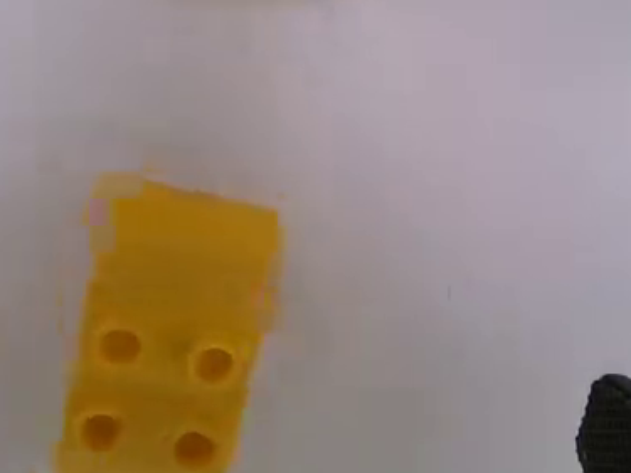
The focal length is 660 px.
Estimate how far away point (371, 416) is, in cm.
14.0
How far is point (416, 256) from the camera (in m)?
0.133
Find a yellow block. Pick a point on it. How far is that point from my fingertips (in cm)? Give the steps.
Where the fingertips would meet: at (268, 416), depth: about 9.5 cm
Yellow block: at (167, 339), depth: about 10.9 cm
Forward = object depth - fingertip depth = 10.9 - 9.5 = 1.4 cm
Right of the fingertips: about -1.7 cm
Down from the fingertips: about -0.8 cm
Straight-line distance = sqrt(forward^2 + right^2 + down^2) = sqrt(1.4^2 + (-1.7)^2 + (-0.8)^2) = 2.3 cm
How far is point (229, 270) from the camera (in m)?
0.111
